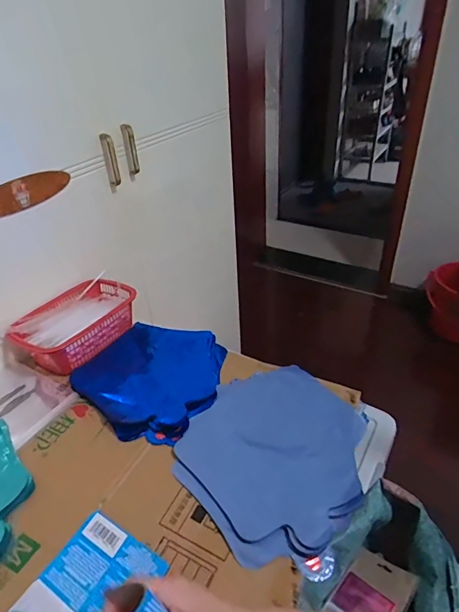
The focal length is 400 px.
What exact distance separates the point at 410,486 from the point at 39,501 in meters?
1.333

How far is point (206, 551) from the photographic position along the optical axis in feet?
1.493

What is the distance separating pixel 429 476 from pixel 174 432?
118.8 centimetres

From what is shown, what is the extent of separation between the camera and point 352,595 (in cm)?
72.4

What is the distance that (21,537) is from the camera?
472 mm

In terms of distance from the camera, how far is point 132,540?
0.448 metres

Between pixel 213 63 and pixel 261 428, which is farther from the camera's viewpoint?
pixel 213 63

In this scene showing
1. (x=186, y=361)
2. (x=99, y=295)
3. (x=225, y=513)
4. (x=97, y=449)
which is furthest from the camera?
(x=99, y=295)

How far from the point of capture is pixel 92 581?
423mm

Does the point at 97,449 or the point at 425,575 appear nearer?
the point at 97,449

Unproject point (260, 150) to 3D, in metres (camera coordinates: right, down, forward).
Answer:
(0.184, -0.922, 2.360)

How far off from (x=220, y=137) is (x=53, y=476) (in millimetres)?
1012

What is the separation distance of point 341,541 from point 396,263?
224.6 cm

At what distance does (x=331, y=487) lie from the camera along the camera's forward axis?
0.506m

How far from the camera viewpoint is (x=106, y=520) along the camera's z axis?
0.467 metres

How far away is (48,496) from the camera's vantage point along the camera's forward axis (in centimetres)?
51.8

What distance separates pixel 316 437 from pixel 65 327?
1.586 ft

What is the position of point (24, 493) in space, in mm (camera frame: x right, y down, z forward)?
(-264, 242, 513)

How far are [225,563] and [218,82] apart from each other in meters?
1.104

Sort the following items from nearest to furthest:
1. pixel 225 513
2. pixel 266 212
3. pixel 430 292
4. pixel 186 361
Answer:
pixel 225 513 < pixel 186 361 < pixel 430 292 < pixel 266 212

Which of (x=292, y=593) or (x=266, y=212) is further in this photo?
(x=266, y=212)

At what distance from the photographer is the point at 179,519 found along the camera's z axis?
0.483 meters

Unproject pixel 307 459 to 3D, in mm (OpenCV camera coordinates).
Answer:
(106, 210, 544)
